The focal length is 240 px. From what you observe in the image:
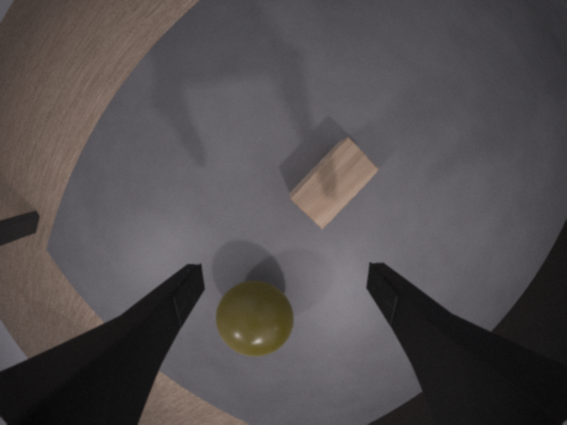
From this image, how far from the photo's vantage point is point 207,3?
17.0 cm

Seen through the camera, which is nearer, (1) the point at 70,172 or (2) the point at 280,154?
(2) the point at 280,154

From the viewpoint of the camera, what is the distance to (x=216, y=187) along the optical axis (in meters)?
0.208

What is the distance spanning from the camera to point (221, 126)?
0.197 meters

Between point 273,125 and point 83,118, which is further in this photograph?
point 83,118

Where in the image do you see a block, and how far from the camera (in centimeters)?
(333, 182), 16.9 centimeters

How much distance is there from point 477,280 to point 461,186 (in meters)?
0.131

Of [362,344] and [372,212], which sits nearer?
[372,212]

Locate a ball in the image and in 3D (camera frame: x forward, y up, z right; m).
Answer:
(254,318), at (0.164, -0.079, -0.022)

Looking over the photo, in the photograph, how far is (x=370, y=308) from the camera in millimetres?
229

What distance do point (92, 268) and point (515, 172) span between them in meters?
0.561

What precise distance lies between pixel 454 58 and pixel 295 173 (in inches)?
8.90

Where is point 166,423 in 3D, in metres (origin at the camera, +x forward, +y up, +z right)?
(1.404, -2.023, -1.124)

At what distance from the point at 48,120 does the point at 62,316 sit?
1.518m

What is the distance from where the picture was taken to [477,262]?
0.216 meters

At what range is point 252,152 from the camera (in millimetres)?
201

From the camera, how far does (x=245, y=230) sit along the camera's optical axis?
215mm

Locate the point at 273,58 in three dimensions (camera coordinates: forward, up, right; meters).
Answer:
(0.184, 0.140, -0.009)

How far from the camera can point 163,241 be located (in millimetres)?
220
